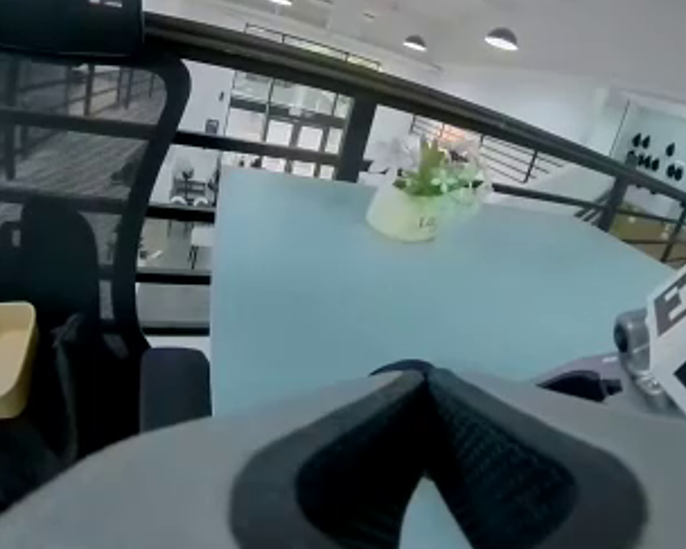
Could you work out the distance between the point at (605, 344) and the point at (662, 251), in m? The vector from the point at (605, 344) to the point at (662, 251) has a length of 2.67 m.
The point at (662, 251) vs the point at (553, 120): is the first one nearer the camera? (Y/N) Y
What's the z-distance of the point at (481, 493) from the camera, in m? The distance from the camera to the point at (481, 493) is 0.08 m.
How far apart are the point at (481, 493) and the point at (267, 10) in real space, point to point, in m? The distance from the point at (481, 493) to the point at (267, 10) is 6.73 m.
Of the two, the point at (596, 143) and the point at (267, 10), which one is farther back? In terms of distance to the camera, between the point at (596, 143) and the point at (267, 10) the larger belongs to the point at (267, 10).
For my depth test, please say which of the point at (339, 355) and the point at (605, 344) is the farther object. Of the two, the point at (339, 355) and the point at (605, 344), the farther is the point at (605, 344).
